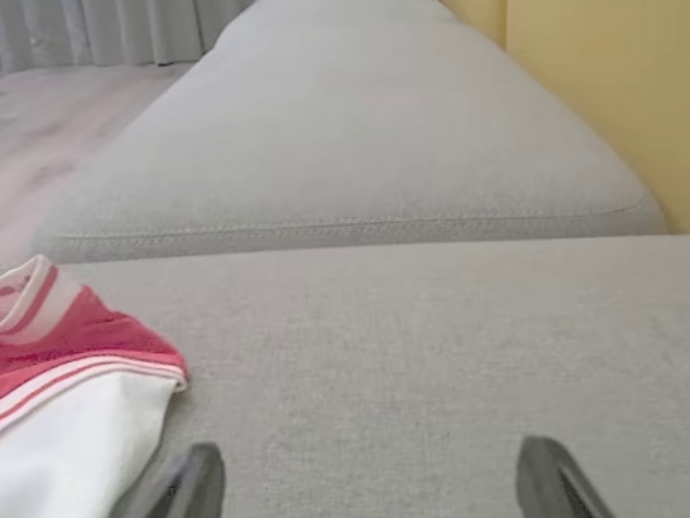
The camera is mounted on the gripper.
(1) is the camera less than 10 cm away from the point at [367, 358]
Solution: no
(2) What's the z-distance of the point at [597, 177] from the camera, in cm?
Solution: 65.7 cm
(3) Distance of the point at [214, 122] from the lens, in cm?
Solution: 80.7 cm
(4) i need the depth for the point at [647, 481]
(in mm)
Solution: 233 mm
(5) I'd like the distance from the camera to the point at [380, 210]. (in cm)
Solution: 61.0 cm
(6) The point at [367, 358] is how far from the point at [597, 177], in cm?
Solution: 42.1 cm
